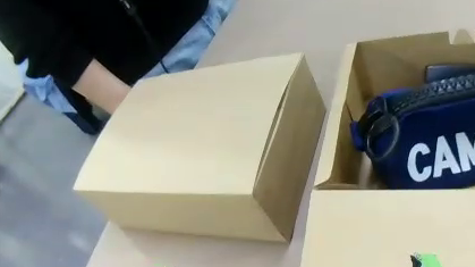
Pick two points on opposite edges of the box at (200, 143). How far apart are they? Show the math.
Real size ≈ 18.3 cm
Edge pixels: (193, 233), (206, 69)
Size in pixels = √((206 − 193)² + (233 − 69)²) = 165 px
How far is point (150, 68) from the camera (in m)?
0.71
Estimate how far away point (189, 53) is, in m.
0.75
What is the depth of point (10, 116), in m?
2.73
